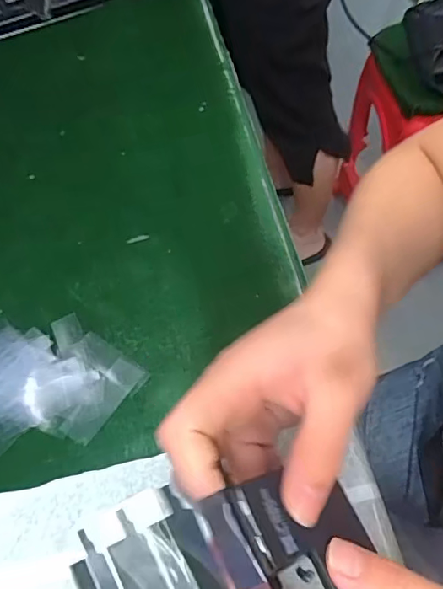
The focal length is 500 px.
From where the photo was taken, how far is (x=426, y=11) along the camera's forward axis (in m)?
0.94

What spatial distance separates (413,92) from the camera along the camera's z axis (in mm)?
867

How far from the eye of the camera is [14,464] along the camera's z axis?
0.29 metres

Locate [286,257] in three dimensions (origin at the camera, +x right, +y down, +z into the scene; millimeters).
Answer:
(46, -25, 346)

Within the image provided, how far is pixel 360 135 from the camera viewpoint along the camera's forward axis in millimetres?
1245

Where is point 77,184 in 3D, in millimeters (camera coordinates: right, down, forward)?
(-116, -89, 417)

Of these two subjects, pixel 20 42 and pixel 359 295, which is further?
pixel 20 42

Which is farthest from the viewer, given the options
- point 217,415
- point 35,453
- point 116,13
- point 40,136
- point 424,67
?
point 424,67

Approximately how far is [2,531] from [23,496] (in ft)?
0.06

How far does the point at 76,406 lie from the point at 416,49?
0.87 metres

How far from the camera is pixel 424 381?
479 mm

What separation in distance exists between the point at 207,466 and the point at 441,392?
1.180 ft

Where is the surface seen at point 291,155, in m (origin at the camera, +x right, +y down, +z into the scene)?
(0.134, -0.261, 0.948)

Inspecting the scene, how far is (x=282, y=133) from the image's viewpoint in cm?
91.0

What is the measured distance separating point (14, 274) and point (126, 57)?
260 mm

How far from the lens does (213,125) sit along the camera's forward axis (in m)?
0.43

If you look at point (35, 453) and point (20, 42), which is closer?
point (35, 453)

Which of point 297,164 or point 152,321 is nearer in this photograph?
point 152,321

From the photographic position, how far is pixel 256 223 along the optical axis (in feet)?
1.20

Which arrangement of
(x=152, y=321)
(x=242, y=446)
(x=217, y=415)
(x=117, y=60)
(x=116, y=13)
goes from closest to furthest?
(x=217, y=415) < (x=242, y=446) < (x=152, y=321) < (x=117, y=60) < (x=116, y=13)

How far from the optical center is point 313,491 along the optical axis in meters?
0.18

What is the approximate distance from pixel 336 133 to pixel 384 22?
1.24 m

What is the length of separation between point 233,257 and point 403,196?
0.12 metres
